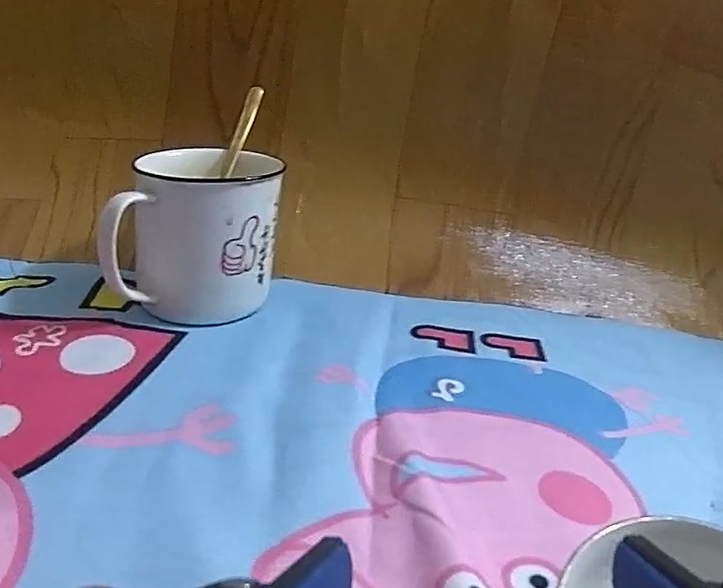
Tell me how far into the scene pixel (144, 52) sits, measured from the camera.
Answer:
0.443 m
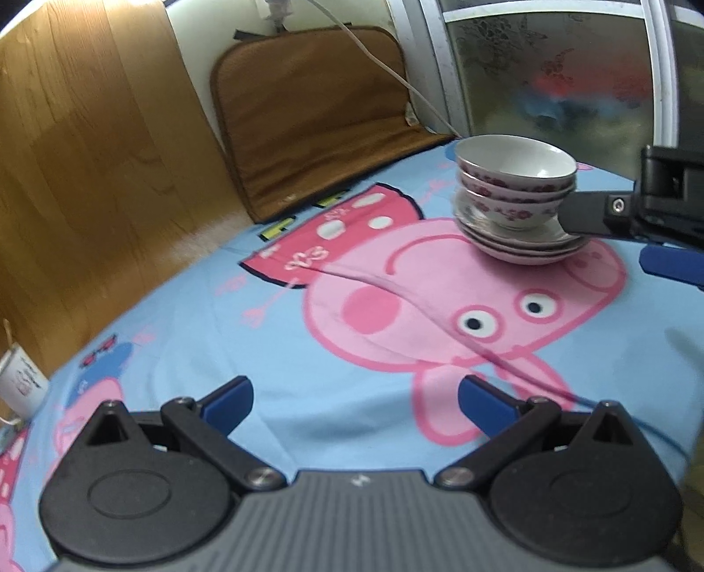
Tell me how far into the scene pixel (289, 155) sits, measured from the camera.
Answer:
0.492 m
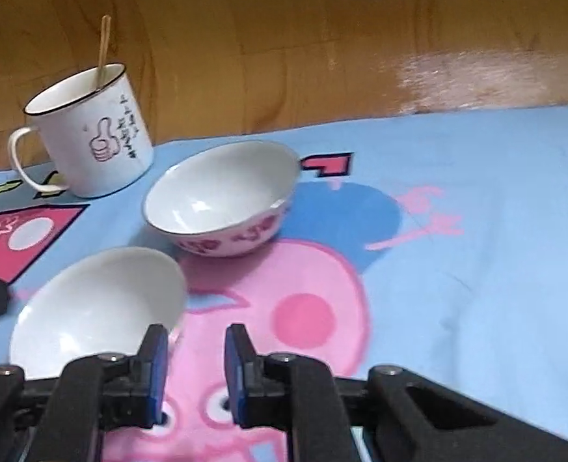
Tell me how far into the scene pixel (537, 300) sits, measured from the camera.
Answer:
0.208 m
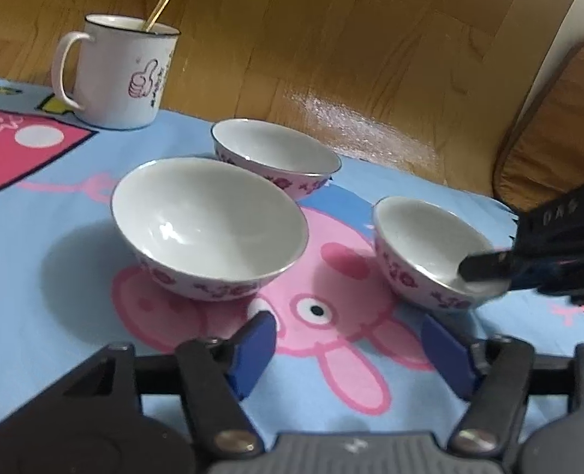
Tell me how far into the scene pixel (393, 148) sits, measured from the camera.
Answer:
0.471 m
